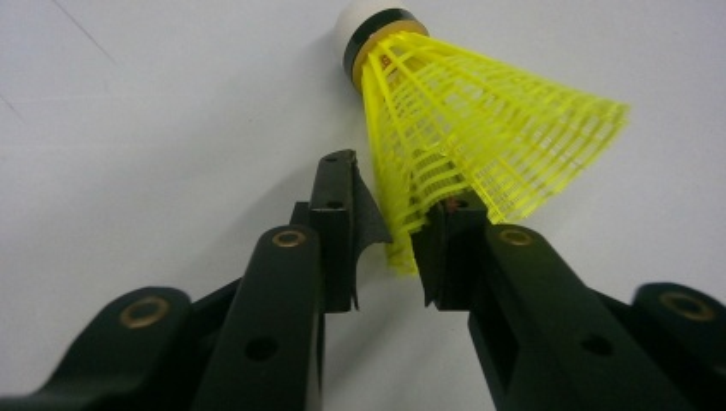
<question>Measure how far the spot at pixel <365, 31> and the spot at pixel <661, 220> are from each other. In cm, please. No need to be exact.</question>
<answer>about 12 centimeters</answer>
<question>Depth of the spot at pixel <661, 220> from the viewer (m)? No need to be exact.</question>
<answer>about 0.13 meters</answer>
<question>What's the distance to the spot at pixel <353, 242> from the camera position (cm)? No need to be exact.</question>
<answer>about 8 centimeters</answer>
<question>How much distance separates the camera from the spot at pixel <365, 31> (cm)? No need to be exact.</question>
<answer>about 10 centimeters</answer>
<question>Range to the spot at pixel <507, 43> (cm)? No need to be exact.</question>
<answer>about 14 centimeters</answer>
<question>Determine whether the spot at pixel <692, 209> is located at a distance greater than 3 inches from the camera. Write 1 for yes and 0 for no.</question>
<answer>1</answer>
